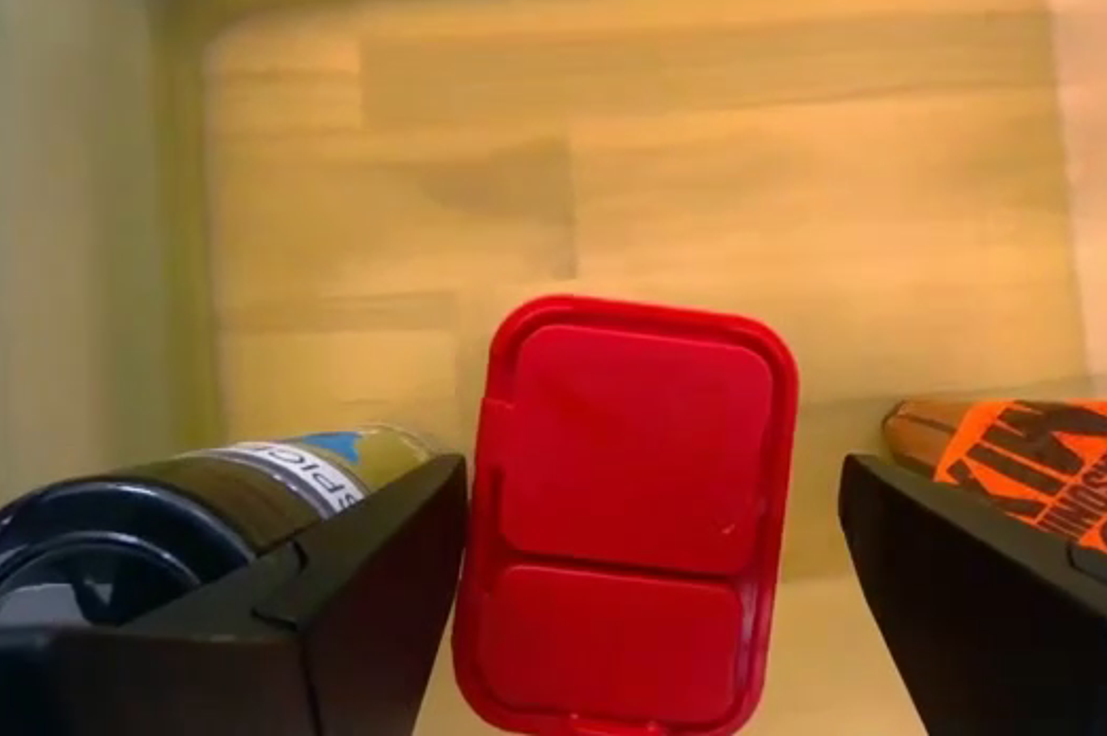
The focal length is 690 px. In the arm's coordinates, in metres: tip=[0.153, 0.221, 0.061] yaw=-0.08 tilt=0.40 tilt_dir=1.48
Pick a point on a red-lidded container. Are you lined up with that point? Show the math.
Red-lidded container: pixel (629, 512)
Spot straight below the gripper: (659, 481)
Offset right in the picture: about -0.006 m
Offset up in the picture: about -0.003 m
Picture right, in the arm's axes = (cos(yaw), sin(yaw)) = (cos(-0.08), sin(-0.08)) = (0.997, -0.080)
Picture up, in the arm's axes = (-sin(yaw), cos(yaw)) = (0.080, 0.997)
Move = offset right * picture right + offset up * picture up = -0.006 * (0.997, -0.080) + (-0.003) * (0.080, 0.997) = (-0.006, -0.003) m
New position = tip + move = (0.153, 0.221) + (-0.006, -0.003) = (0.147, 0.218) m
Length of the move = sqrt((-0.006)^2 + (-0.003)^2) = 0.007 m
Lined up (within 0.02 m)? 0.007 < 0.02, so yes
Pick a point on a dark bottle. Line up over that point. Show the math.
Dark bottle: pixel (170, 502)
Spot straight below the gripper: (659, 481)
Offset right in the picture: about -0.061 m
Offset up in the picture: about 0.001 m
Picture right, in the arm's axes = (cos(yaw), sin(yaw)) = (cos(-0.08), sin(-0.08)) = (0.997, -0.080)
Picture up, in the arm's axes = (-sin(yaw), cos(yaw)) = (0.080, 0.997)
Move = offset right * picture right + offset up * picture up = -0.061 * (0.997, -0.080) + 0.001 * (0.080, 0.997) = (-0.061, 0.006) m
New position = tip + move = (0.153, 0.221) + (-0.061, 0.006) = (0.092, 0.227) m
Length of the move = sqrt((-0.061)^2 + 0.006^2) = 0.061 m
Lined up to begin with (within 0.02 m)? 0.061 >= 0.02, so no
